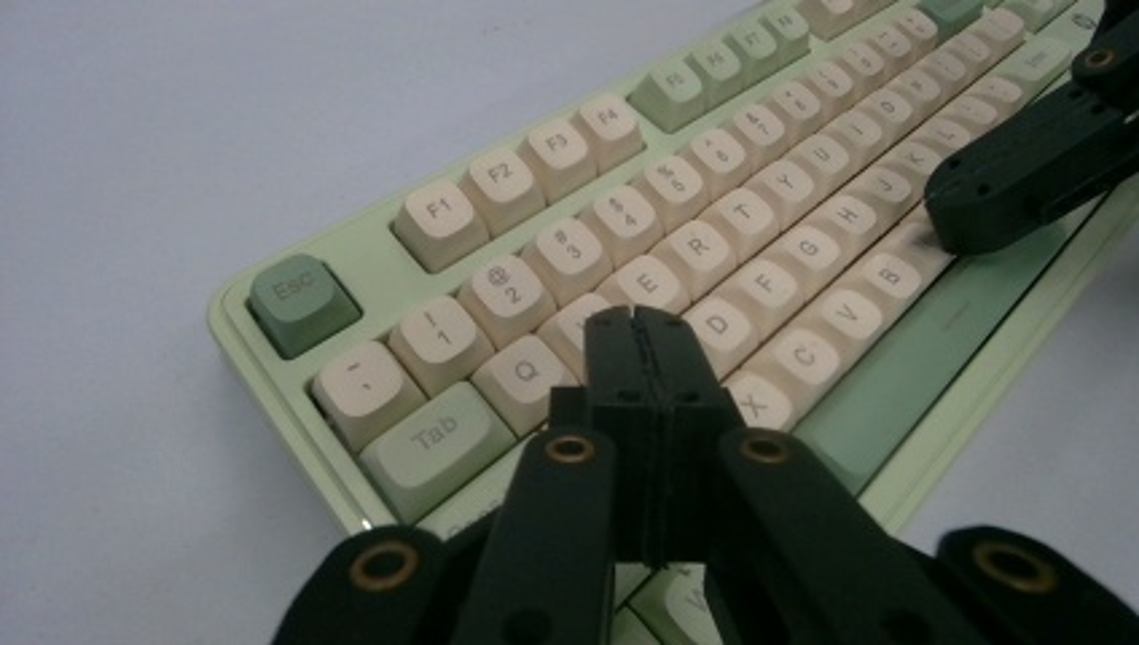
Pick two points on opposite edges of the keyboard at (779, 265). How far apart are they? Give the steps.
Actual span ≈ 23.7 cm
Opposite edges: (236, 275), (1098, 260)
Apparent span = sqrt((1098 - 236)^2 + (275 - 260)^2) = 862 px
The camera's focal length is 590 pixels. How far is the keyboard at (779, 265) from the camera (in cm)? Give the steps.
Distance = focal length * actual span / apparent span = 590 * 23.7 / 862 = 16.2 cm
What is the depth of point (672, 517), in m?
0.08
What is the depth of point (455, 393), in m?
0.12
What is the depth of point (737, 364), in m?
0.14
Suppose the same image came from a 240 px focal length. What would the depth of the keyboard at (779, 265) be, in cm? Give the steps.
Distance = focal length * actual span / apparent span = 240 * 23.7 / 862 = 6.6 cm
